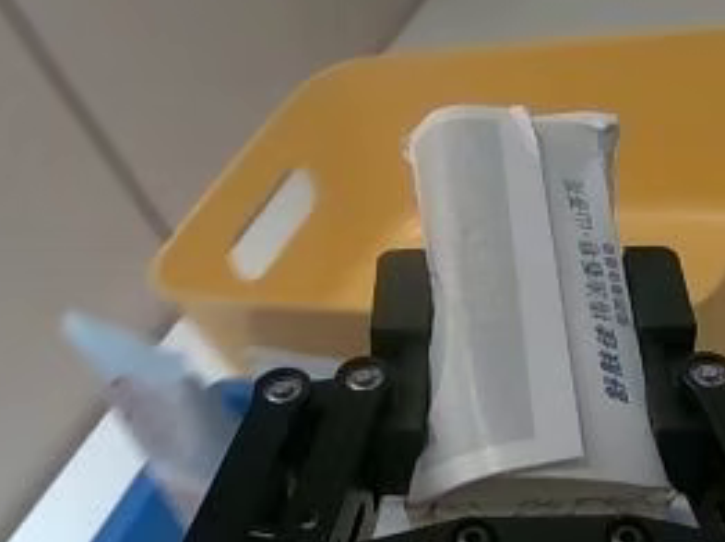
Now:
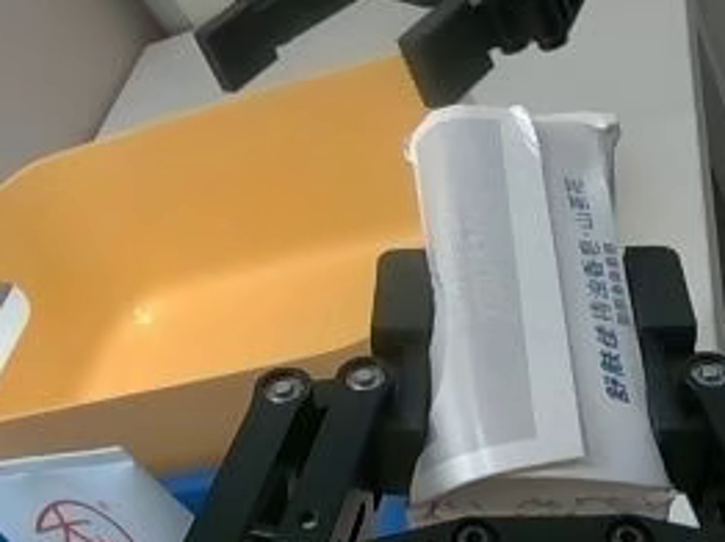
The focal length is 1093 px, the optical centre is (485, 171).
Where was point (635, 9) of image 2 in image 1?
out of view
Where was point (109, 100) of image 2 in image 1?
[411, 10]
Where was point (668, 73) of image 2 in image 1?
out of view
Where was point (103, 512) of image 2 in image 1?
hidden
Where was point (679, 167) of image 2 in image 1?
out of view
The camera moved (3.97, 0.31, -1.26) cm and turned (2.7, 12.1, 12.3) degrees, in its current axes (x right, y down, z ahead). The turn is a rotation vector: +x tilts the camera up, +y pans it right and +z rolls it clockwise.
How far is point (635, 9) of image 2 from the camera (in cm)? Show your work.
Match in image 1: out of view, so can't triangulate
Depth ≈ 82.6 cm
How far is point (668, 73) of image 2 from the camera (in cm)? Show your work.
Match in image 1: out of view, so can't triangulate
Depth ≈ 73.9 cm
